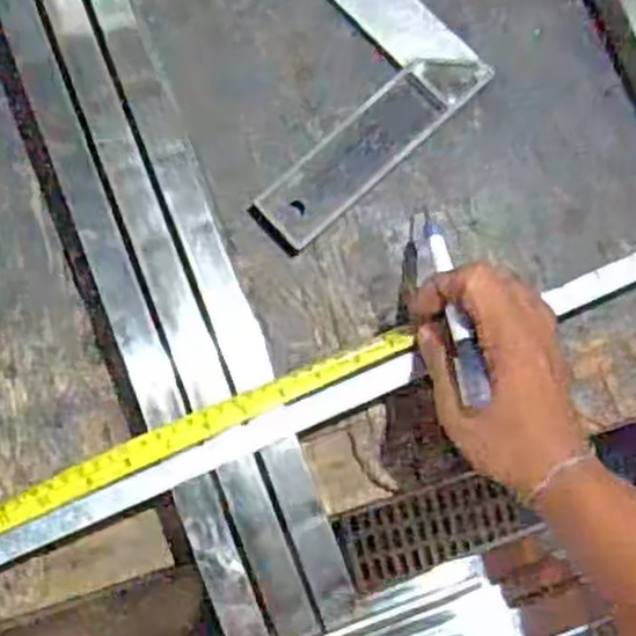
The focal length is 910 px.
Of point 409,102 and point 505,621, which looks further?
point 409,102

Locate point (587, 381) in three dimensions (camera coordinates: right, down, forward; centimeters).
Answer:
(17.2, 4.3, 61.5)

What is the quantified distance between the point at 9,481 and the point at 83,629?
4.03 inches

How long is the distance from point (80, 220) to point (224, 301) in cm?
10.2

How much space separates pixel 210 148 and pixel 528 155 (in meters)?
0.214

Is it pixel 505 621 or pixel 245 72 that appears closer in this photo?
pixel 505 621

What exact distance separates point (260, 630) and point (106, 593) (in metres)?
0.102

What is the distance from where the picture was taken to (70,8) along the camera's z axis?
0.573 metres

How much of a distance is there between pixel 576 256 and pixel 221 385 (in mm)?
256

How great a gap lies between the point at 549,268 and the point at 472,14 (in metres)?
0.181

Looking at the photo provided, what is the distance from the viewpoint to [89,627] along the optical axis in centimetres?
53.7

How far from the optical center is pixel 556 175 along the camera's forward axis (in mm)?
642

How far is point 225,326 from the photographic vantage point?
0.558 meters

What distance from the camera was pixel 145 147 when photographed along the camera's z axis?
0.571 meters

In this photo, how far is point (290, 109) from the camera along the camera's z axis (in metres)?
0.628

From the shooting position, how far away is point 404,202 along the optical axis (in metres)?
0.623

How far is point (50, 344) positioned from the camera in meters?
0.570

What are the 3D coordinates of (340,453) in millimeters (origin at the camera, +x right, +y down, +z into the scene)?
(13, 88, 588)

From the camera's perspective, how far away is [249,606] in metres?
0.524

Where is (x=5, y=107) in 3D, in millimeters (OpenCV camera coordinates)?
(-211, -142, 599)
